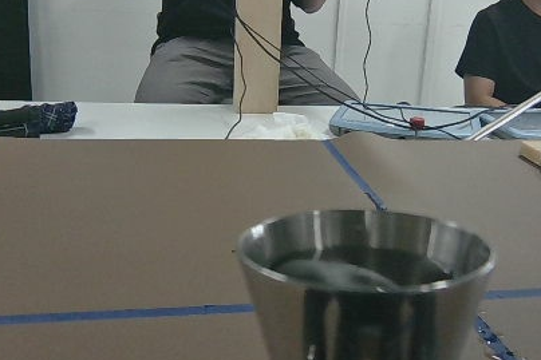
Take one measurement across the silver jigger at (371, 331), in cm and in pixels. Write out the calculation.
True size ≈ 4.4 cm
Edges: (263, 331), (468, 331)
Size in the image = 468 − 263 = 205 px
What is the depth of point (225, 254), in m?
0.467
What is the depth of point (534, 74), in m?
1.960
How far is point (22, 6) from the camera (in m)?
2.298
